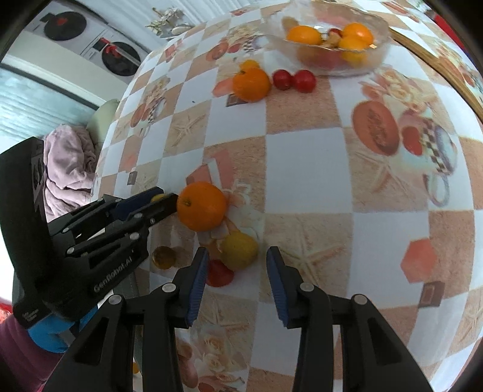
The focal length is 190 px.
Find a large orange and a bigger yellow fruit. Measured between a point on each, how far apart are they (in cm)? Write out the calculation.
Large orange: at (201, 209), depth ≈ 13.1 cm
Bigger yellow fruit: at (239, 250), depth ≈ 11.3 cm
Gap in the image plane ≈ 3.7 cm
Depth gap = 13.1 − 11.3 = 1.8 cm
Straight-line distance = √(gap in the image plane² + depth gap²) = √(3.7² + 1.8²) = 4.1 cm
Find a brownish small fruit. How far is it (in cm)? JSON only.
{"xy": [163, 256], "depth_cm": 15.5}
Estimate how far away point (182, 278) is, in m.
0.083
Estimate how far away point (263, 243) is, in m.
0.131
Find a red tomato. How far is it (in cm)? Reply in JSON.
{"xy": [218, 273], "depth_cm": 12.9}
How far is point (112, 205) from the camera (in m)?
0.151
